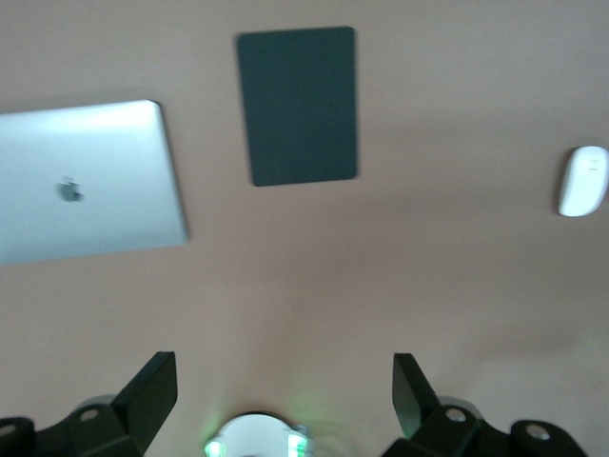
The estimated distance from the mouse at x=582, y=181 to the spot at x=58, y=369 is 36.2 inches.
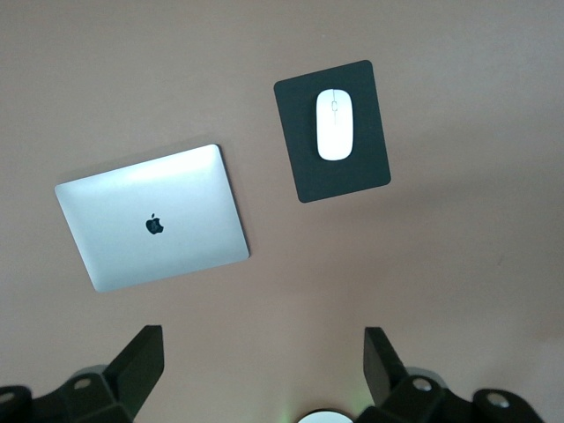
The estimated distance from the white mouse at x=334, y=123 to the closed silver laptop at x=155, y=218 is 13.8 inches.
